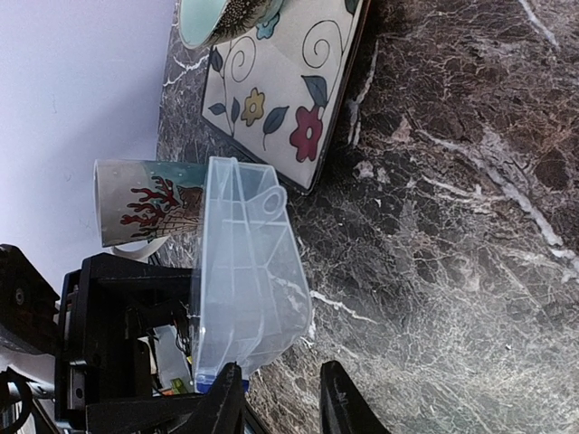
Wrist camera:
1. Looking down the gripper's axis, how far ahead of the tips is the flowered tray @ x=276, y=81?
approx. 0.195 m
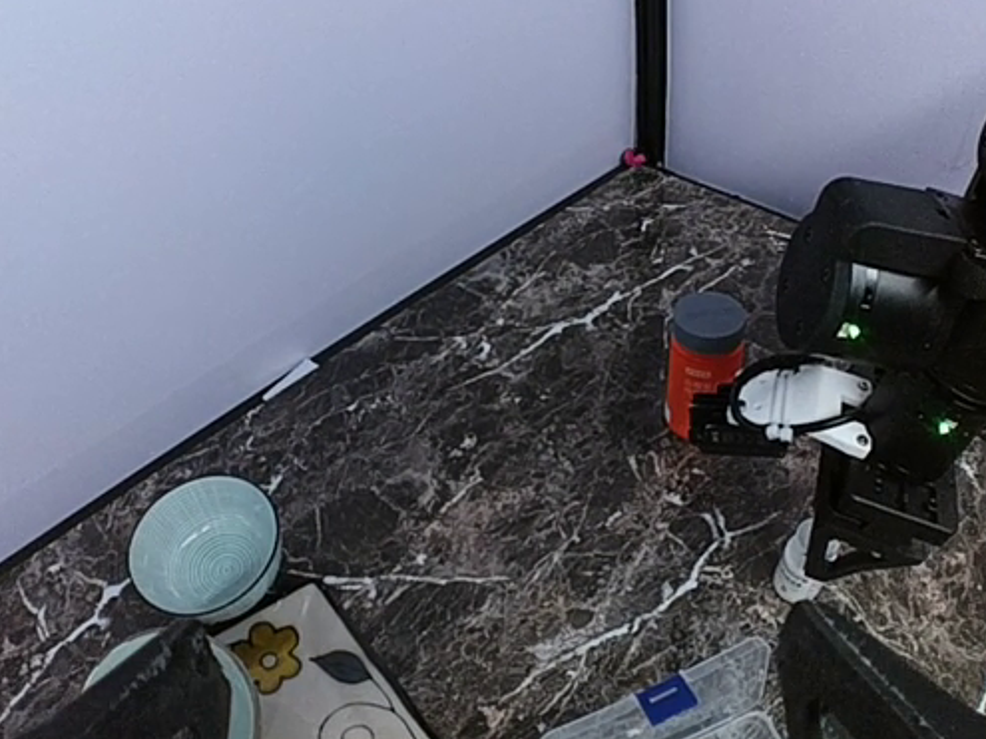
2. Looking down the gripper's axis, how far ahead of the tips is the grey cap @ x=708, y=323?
approx. 0.338 m
